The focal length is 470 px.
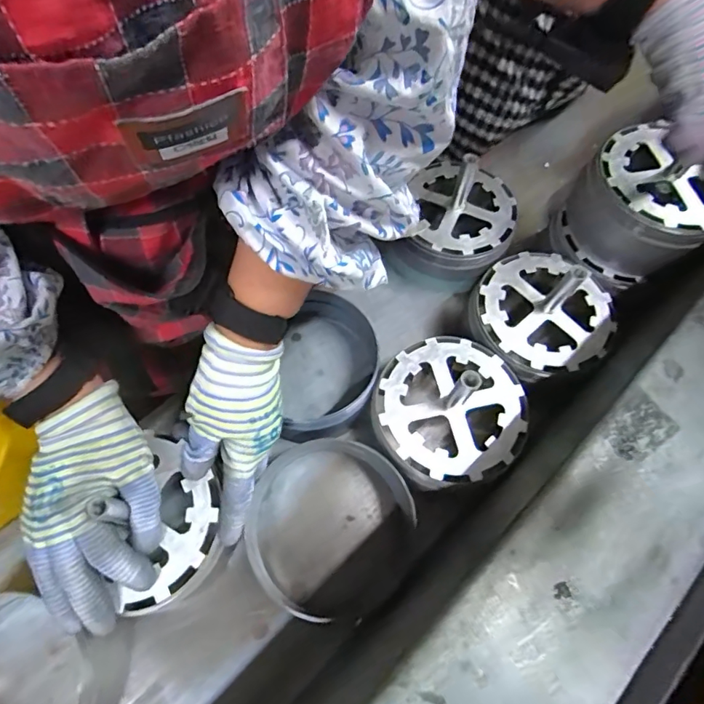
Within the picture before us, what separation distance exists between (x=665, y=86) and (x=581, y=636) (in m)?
0.376

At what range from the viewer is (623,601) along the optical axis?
10.24 inches

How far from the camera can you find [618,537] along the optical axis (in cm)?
27.0

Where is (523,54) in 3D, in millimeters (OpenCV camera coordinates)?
(204, -358, 545)

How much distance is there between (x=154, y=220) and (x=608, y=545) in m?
0.327

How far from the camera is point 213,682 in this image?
39.3cm

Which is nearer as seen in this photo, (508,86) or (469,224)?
(469,224)

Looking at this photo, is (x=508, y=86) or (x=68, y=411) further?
(x=508, y=86)

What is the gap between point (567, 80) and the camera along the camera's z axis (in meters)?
0.601

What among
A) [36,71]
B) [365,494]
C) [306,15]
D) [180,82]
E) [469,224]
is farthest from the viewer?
[469,224]

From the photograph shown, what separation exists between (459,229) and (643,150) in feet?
0.614

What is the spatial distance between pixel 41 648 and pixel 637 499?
464mm

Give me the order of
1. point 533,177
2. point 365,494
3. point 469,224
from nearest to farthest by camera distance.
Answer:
point 365,494
point 469,224
point 533,177

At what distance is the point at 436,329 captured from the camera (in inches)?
21.19

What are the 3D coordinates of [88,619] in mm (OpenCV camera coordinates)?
(-177, 177, 322)

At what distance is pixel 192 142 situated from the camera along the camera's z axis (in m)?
0.166

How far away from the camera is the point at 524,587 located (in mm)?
261

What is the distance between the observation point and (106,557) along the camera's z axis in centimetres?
31.6

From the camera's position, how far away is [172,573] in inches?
13.76

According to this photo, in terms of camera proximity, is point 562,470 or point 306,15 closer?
point 306,15

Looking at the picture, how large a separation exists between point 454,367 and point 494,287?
0.305 feet

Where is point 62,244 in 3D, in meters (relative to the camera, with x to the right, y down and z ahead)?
(-0.178, -0.067, 0.279)

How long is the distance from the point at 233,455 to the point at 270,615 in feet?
0.520
